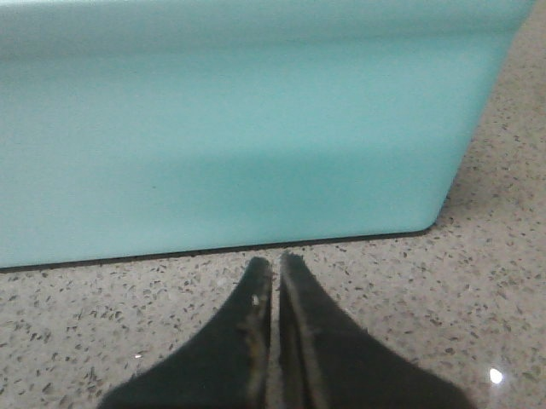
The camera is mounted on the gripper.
Say the depth of point <217, 272>. Tell me briefly. -> The range from the camera to point <217, 272> is 171 millimeters.
How far are point <452, 344> and point <102, 371> from each other? Tell me briefly. -> The straight-line distance between point <452, 344> and point <102, 371> is 117 millimeters.
Does point <530, 95> appear deeper in the image than point <516, 295>? Answer yes or no. -> yes
Am I right that point <527, 81> is closer to the camera than point <452, 344>, or not? Answer yes or no. -> no
In three-dimensional space, how far apart are point <527, 81> and point <109, 342>? Tell me briefly. -> The straight-line distance between point <527, 81> and point <109, 342> is 311 millimeters.
How much distance separates the camera from point <109, 342>? Tell me briefly. -> In this image, the depth of point <109, 342> is roughly 148 millimeters.
Give me the range from the camera to point <102, 371>. Tell me briefly. -> From where the picture was taken, point <102, 371> is about 140 millimeters away.
